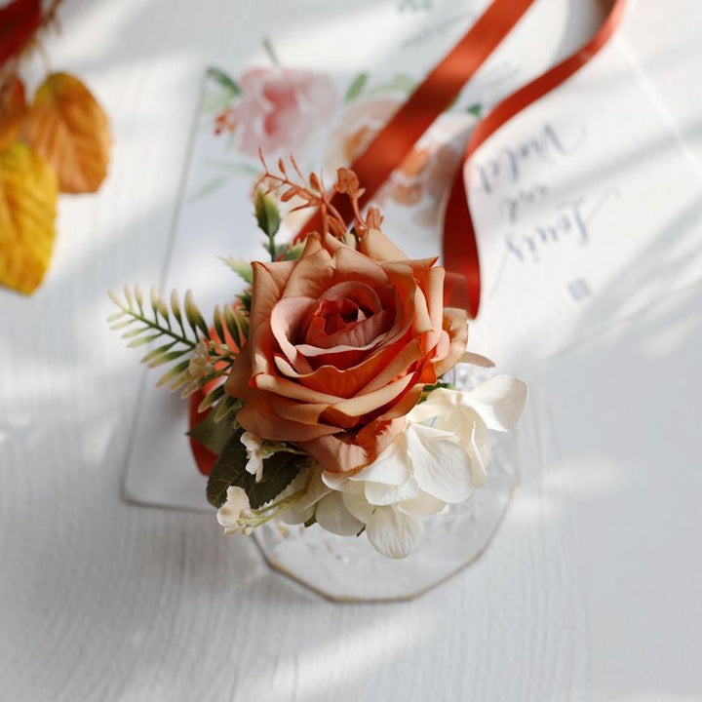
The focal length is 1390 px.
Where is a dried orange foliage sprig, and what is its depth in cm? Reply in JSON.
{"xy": [322, 198], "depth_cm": 40.2}
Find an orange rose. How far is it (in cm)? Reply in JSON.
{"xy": [344, 348], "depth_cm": 36.8}
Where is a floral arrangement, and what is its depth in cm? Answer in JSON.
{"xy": [329, 378], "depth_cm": 36.6}
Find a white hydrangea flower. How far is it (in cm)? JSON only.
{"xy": [422, 467], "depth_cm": 38.5}
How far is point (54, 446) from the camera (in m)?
0.531
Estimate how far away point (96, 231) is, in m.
0.565
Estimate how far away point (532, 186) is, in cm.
55.4
